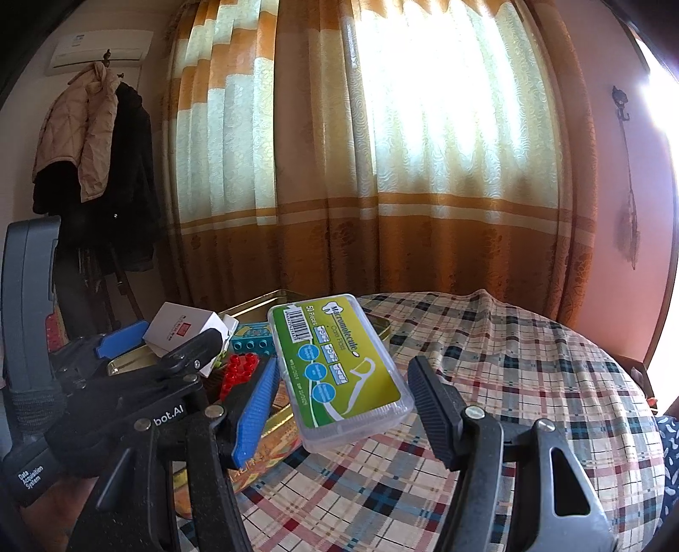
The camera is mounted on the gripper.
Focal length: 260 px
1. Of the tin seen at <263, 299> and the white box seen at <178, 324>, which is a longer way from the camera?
The tin
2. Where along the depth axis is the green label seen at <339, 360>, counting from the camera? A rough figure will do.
11 centimeters
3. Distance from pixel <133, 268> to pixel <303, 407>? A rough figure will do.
138 centimeters
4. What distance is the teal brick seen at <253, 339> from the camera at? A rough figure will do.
29 centimeters
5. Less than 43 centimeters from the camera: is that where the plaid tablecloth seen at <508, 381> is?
Yes
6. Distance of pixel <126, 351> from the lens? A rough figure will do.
15 centimeters
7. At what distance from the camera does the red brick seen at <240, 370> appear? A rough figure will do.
22 centimeters
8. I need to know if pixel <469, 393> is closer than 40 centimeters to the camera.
Yes
